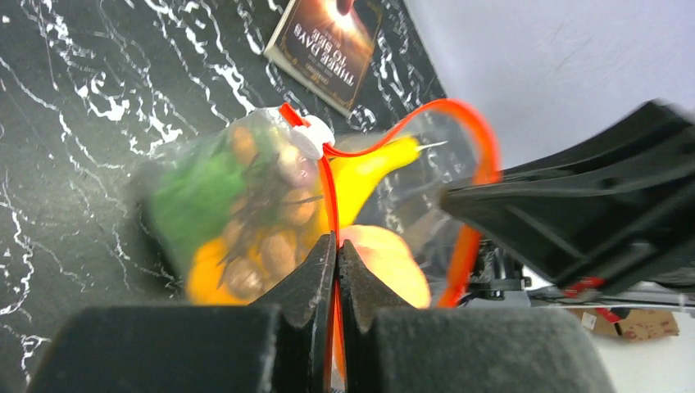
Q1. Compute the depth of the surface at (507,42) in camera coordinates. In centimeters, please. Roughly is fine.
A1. 60 centimeters

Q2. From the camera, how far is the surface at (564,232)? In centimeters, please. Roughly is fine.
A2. 20 centimeters

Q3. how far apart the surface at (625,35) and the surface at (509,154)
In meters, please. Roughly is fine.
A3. 0.25 meters

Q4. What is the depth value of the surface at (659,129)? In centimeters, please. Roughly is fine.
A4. 17 centimeters

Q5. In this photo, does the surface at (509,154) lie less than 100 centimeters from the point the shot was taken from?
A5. yes

